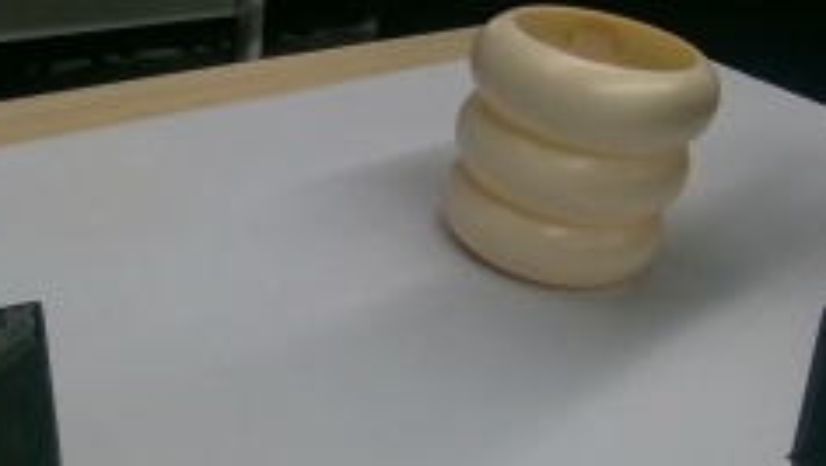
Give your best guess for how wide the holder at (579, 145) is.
Roughly 0.099 m
